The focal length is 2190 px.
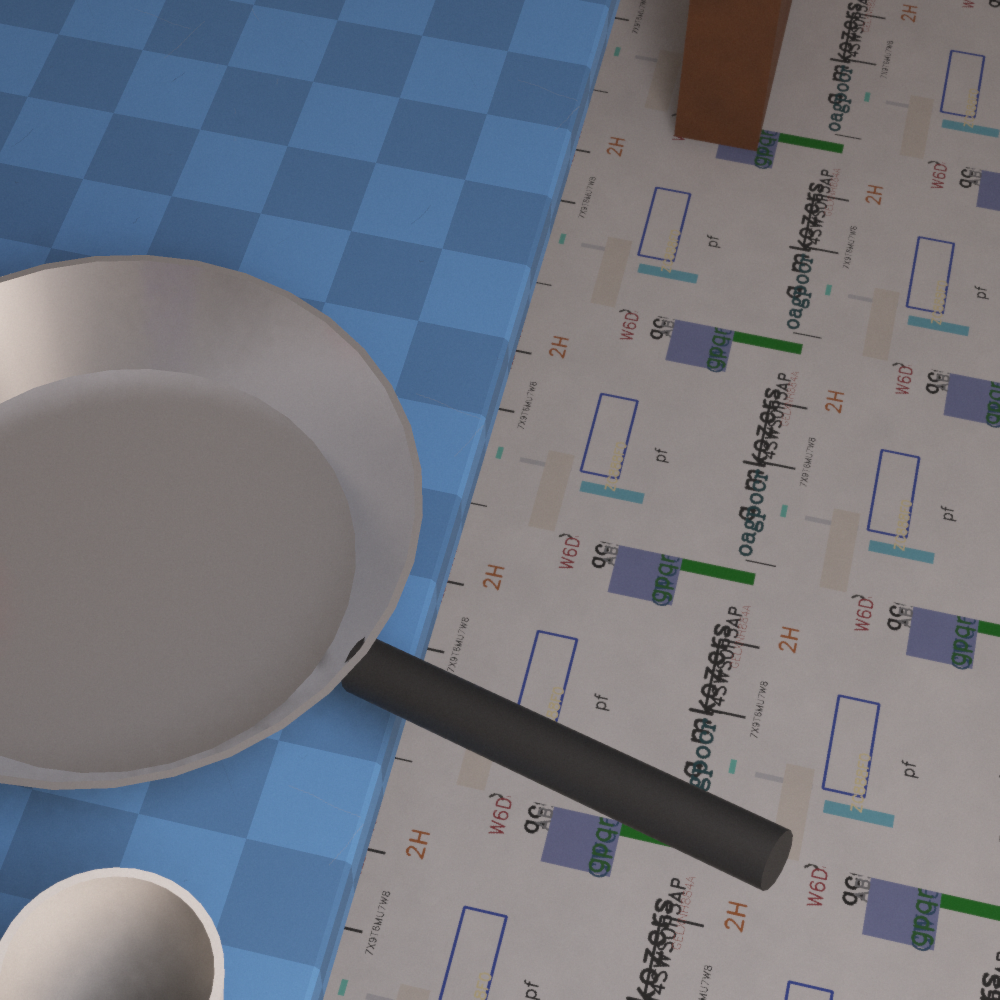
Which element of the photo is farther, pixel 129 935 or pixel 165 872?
pixel 165 872

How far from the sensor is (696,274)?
6.683ft

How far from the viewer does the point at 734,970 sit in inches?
65.33

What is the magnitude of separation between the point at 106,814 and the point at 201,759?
0.060 m

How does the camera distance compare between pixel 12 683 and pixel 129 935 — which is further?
pixel 12 683

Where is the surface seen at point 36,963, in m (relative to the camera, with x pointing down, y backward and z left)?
(0.146, -0.687, 0.146)

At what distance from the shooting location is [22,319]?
34.93 inches

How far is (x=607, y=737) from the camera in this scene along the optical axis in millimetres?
1768

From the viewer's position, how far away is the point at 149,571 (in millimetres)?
852

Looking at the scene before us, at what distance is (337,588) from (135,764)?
0.343ft

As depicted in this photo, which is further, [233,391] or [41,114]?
[41,114]

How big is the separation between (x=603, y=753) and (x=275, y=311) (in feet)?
0.806

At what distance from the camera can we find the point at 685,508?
1892 mm

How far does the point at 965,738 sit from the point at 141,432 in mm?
1050

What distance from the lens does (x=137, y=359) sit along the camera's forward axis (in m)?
0.904

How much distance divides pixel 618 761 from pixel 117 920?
0.572 ft

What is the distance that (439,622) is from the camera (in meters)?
1.825

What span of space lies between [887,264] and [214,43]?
1.143 m

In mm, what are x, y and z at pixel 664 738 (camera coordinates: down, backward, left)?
(193, -1768, -133)

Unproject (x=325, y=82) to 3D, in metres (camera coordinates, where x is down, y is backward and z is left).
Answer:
(-0.192, -1.004, 0.080)

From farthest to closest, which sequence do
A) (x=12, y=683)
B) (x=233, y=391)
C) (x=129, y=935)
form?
(x=233, y=391) > (x=12, y=683) > (x=129, y=935)

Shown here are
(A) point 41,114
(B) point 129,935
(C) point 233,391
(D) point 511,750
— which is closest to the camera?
(B) point 129,935

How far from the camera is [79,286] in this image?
0.888 metres
